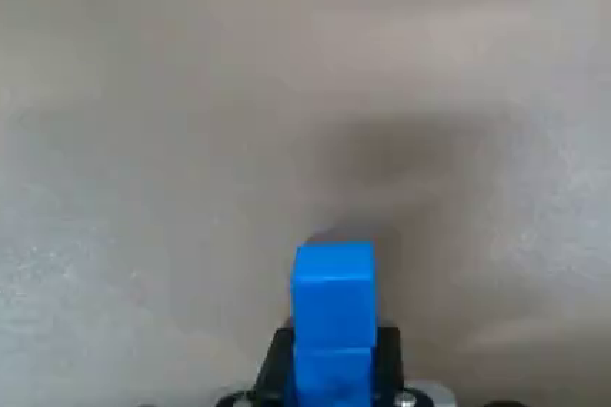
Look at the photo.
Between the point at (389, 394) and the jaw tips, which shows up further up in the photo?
the jaw tips
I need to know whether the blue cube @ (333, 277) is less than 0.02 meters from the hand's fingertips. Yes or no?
no
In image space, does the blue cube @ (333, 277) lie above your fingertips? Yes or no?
yes
